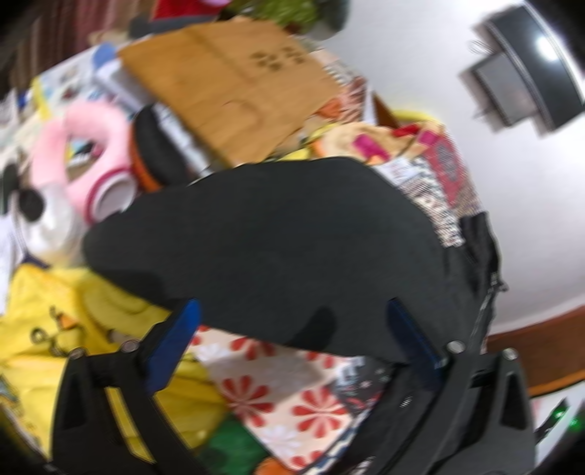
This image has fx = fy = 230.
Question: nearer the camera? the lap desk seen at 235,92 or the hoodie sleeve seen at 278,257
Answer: In this photo, of the lap desk seen at 235,92 and the hoodie sleeve seen at 278,257, the one closer to the camera is the hoodie sleeve.

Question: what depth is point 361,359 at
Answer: The distance between the lens and point 361,359 is 14.5 centimeters.

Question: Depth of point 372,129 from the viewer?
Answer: The photo places point 372,129 at a depth of 45.3 centimeters.

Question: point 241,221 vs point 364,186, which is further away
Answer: Measured from the camera, the farther of point 241,221 and point 364,186 is point 364,186.

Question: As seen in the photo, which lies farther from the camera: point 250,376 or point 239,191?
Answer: Of point 250,376 and point 239,191, the one sitting further away is point 239,191.

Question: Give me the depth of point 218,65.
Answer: Point 218,65 is at a depth of 30.0 centimeters.

